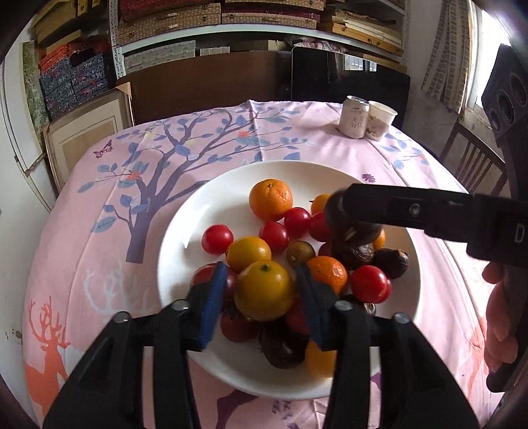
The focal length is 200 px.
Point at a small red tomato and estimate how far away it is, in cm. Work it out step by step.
Location: (217, 237)
Opposite edges: (207, 252), (226, 225)
Apparent size = sqrt((226 - 207)^2 + (252 - 225)^2) = 33 px
Physical size: about 3.1 cm
Distance from the camera = focal length * physical size / apparent size = 200 * 3.1 / 33 = 18.8 cm
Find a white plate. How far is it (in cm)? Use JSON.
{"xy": [220, 201], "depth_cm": 23.1}
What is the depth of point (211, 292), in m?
0.091
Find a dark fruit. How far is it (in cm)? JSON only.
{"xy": [391, 261], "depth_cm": 14.9}
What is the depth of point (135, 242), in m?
0.211
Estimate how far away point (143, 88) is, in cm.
77.3
